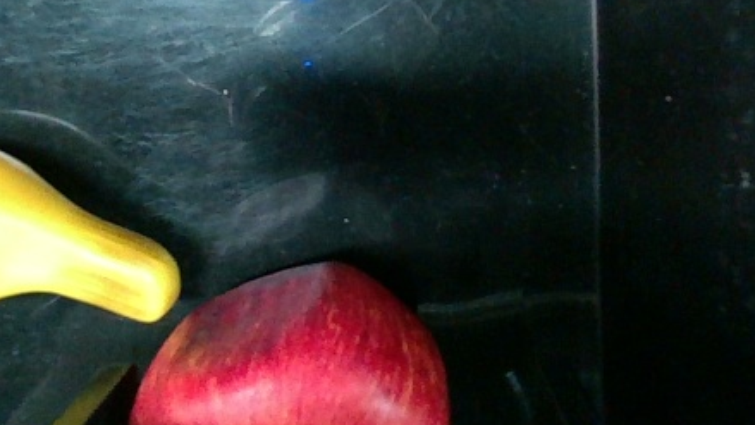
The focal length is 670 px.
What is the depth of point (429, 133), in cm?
17.2
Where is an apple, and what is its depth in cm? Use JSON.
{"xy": [291, 410], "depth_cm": 11.9}
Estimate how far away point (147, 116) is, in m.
0.165
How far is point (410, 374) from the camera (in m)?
0.128
